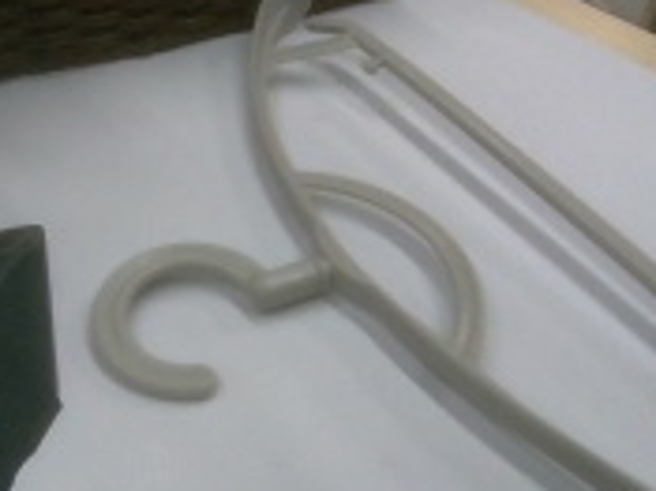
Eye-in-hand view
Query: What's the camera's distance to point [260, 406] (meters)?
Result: Around 0.254 meters.
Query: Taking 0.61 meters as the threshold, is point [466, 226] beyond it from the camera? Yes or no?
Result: No.
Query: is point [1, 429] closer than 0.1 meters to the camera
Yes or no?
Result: Yes.
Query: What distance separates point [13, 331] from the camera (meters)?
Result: Around 0.082 meters.
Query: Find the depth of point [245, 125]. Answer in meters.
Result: Around 0.382 meters.
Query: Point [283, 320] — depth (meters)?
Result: Around 0.284 meters.
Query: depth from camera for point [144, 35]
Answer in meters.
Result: Around 0.423 meters.
